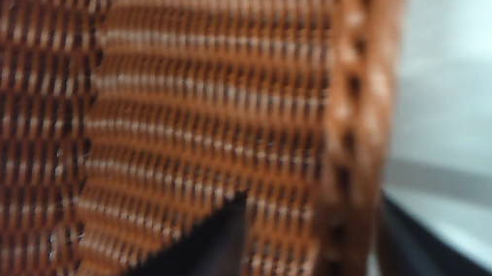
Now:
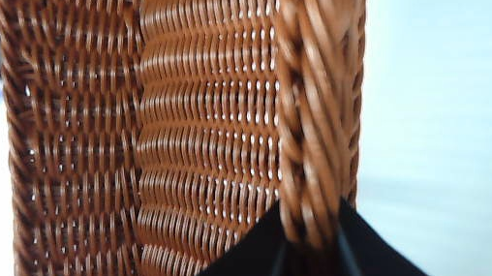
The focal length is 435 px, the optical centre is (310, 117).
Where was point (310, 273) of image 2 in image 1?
moved
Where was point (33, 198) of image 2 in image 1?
out of view
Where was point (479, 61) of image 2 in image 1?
out of view
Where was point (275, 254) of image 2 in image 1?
on the gripper
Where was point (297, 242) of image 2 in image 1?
on the gripper
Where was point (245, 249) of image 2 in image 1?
on the gripper
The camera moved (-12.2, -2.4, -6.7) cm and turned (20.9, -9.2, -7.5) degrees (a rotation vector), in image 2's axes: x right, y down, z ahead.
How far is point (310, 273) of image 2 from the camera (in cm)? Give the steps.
In image 1: it moved, so can't triangulate
Depth by eye ≈ 10.2 cm
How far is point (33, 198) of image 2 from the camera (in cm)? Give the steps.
In image 1: out of view, so can't triangulate
Depth by eye ≈ 21.3 cm
